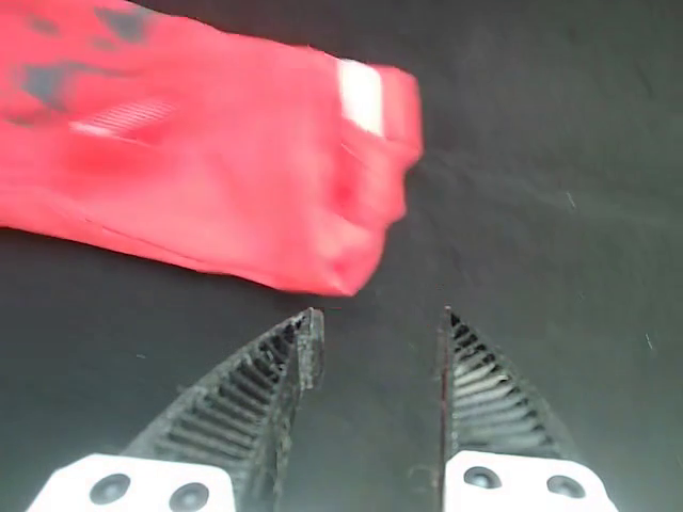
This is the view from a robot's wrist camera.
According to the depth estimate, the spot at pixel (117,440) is 24.8 cm from the camera.
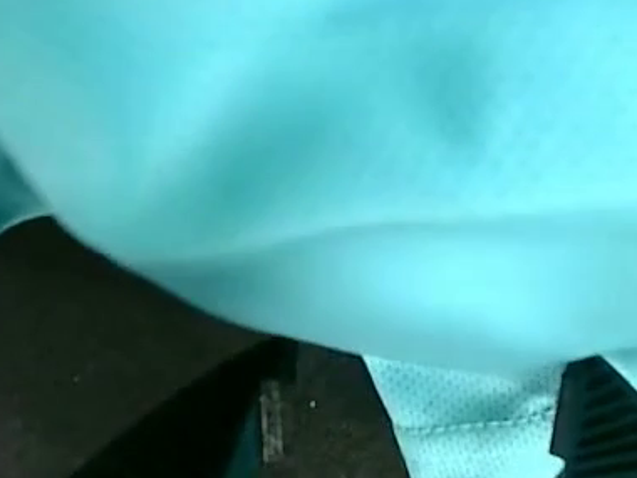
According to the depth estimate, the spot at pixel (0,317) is 14.7 cm from the camera.
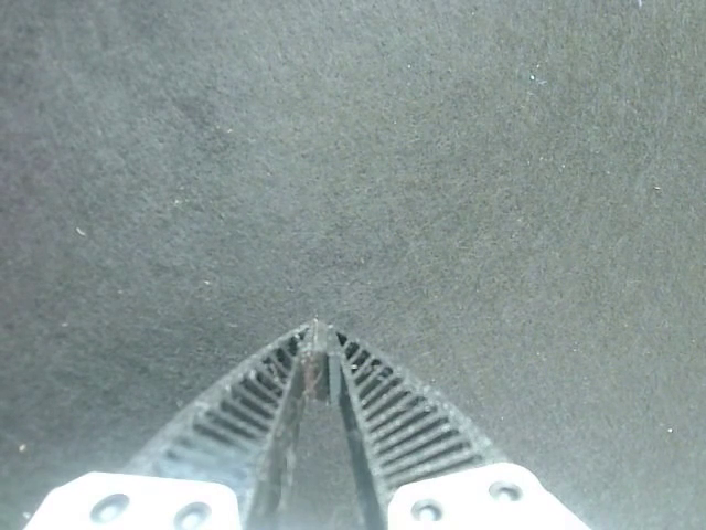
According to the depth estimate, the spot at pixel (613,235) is 19.0 cm from the camera.
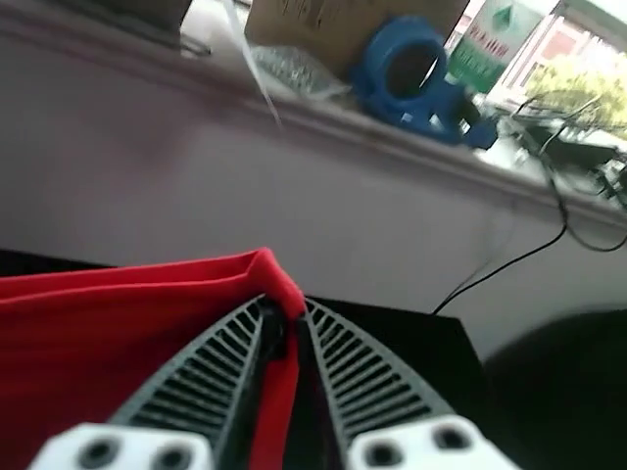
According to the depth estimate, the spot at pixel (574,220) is 57.0 cm from the camera.
